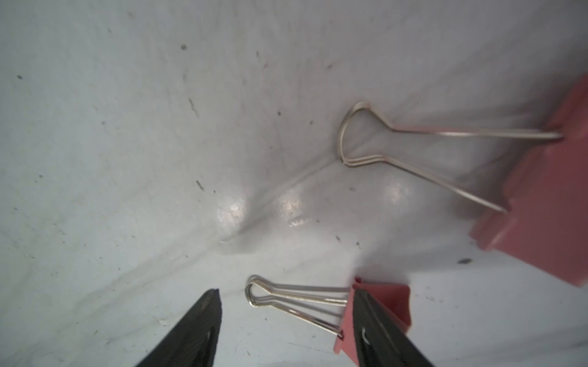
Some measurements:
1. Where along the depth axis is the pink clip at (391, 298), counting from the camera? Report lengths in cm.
About 9.5 centimeters.
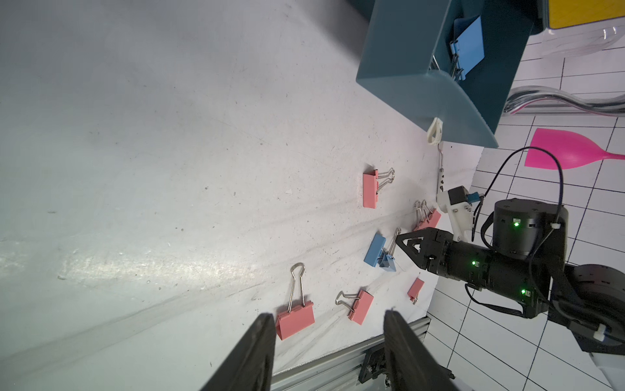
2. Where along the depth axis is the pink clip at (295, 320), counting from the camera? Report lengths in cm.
About 27.9 centimeters.
